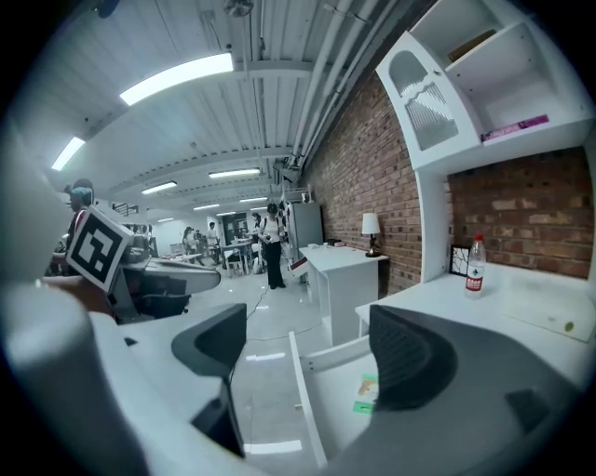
Which one is deeper in the image, pixel x=200, y=145 or pixel x=273, y=322?

Pixel x=200, y=145

What's the range from the camera to pixel x=223, y=239? Say it as you would aloud.

Three hundred seventy-nine centimetres

What's the depth of pixel x=325, y=194 in this frame? Say it as you would aloud.

Two hundred forty-three centimetres

Tell me the distance between the camera and pixel x=388, y=159. Say it as you would aloud.

Ninety-four centimetres

